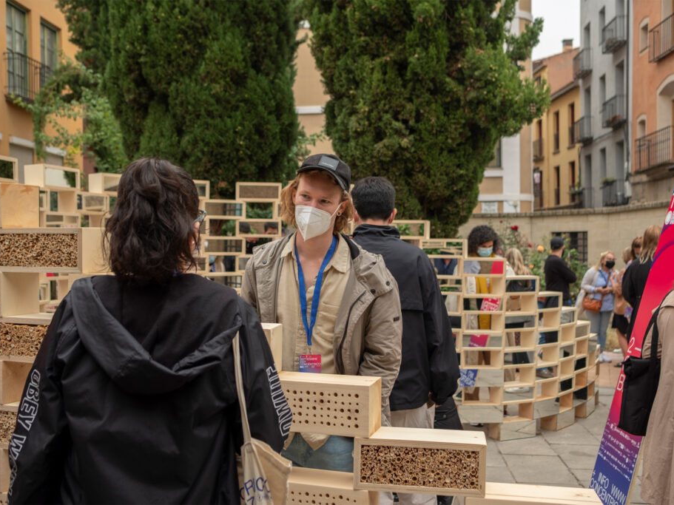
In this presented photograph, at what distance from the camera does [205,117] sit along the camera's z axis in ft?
32.8

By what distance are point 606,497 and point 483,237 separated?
3.47 meters

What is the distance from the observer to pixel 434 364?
342cm

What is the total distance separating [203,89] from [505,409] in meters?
6.31

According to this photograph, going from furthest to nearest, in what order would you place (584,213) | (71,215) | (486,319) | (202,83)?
(584,213) → (202,83) → (71,215) → (486,319)

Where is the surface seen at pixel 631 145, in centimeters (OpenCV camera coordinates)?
(604, -220, 1384)

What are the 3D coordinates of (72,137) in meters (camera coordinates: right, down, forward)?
(-5.31, -2.30, 13.30)

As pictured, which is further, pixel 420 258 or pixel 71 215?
pixel 71 215

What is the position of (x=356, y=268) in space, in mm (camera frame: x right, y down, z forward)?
(79, 67, 2760)

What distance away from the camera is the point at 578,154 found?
32.5 metres

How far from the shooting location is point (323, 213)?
2.78 m

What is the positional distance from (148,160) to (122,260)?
278mm

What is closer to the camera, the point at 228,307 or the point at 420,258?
the point at 228,307

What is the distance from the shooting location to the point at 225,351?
1.62 m

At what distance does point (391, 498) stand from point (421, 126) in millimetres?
8045

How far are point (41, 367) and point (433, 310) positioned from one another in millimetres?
2178

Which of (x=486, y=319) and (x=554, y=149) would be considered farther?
(x=554, y=149)

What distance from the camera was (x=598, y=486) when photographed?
163 inches

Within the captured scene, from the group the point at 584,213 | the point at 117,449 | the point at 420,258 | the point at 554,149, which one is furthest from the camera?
the point at 554,149

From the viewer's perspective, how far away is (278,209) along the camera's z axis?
8.86 metres

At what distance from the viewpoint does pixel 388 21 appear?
10239 mm

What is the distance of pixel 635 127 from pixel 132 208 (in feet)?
43.2

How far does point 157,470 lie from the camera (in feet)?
5.15
